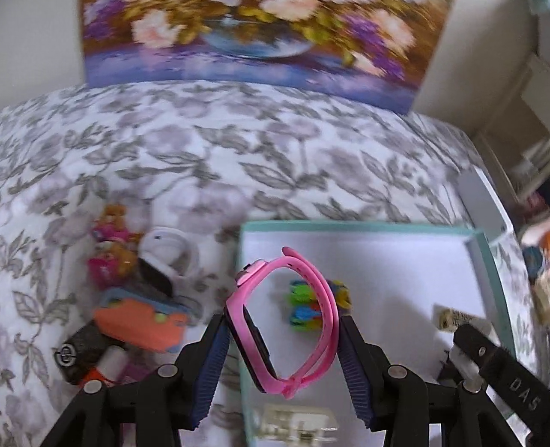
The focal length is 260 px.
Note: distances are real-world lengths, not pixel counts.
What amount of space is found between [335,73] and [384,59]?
0.09m

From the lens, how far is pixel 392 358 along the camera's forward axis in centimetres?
19.1

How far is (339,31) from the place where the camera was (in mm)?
309

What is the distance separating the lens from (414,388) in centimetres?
5.9

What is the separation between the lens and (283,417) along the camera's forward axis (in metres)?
0.14

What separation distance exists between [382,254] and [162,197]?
22.5cm

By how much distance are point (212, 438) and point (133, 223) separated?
0.656 feet

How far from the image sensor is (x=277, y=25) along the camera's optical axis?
308 millimetres

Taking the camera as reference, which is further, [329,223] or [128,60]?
[128,60]

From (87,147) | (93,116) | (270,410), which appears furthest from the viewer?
(93,116)

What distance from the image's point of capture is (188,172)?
0.27m

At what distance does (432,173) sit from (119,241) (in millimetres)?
398

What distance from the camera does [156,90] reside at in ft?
1.14

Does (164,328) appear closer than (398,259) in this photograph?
Yes

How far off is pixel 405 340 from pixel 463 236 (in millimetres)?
159

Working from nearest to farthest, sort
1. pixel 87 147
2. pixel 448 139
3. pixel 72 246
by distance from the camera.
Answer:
pixel 72 246 → pixel 87 147 → pixel 448 139

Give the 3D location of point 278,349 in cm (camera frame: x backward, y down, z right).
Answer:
(-18.6, 9.7, 0.2)

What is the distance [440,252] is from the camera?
259 millimetres

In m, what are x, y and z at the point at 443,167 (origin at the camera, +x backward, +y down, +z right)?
(-0.349, -0.095, 0.263)

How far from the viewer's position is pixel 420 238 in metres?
0.26

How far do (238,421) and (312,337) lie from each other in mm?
90

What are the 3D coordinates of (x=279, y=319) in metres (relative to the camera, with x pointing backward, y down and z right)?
(-0.199, 0.076, 0.003)
